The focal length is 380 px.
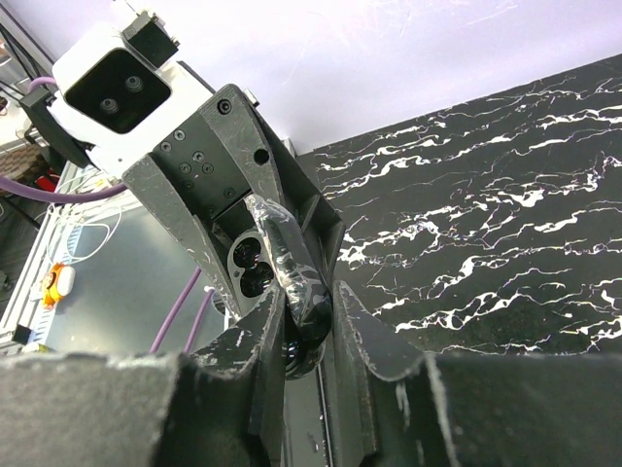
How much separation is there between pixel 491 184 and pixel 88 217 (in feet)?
2.55

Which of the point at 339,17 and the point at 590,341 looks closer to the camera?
the point at 590,341

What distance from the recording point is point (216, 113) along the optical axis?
0.624 ft

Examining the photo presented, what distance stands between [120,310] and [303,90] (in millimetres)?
487

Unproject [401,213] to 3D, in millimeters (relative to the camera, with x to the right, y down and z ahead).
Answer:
(131, -36, 576)

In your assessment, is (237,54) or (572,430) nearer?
(572,430)

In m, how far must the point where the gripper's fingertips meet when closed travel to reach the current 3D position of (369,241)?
0.42

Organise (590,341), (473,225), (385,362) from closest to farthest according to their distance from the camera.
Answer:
(385,362), (590,341), (473,225)

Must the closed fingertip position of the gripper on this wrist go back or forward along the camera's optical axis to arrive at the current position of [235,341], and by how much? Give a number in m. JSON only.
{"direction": "back", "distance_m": 0.063}

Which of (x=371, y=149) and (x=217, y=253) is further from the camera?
(x=371, y=149)

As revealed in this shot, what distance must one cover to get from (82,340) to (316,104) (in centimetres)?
56.5

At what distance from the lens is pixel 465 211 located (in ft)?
1.79

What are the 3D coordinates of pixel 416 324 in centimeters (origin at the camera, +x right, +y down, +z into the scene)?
(12.6, 10.8, 47.3)

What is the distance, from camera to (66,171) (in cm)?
94.1

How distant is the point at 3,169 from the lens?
1.40 meters

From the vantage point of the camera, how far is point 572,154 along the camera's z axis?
547 millimetres

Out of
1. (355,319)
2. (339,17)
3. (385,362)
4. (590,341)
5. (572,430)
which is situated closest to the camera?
(572,430)

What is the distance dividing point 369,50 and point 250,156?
1.724ft

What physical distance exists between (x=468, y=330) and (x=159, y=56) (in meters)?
0.42

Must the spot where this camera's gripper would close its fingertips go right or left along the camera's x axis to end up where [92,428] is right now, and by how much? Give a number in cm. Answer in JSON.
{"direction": "left", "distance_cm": 1.6}

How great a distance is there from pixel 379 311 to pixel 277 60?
432 mm

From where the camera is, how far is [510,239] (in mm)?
500

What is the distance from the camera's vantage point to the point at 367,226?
0.58 metres

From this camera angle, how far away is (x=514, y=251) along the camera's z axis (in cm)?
48.9

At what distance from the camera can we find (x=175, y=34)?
0.58 meters

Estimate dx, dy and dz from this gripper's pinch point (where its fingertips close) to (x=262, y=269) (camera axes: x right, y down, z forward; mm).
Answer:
(-23, -5, 31)

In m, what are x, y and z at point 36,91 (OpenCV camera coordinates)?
(-0.295, -0.154, 0.398)
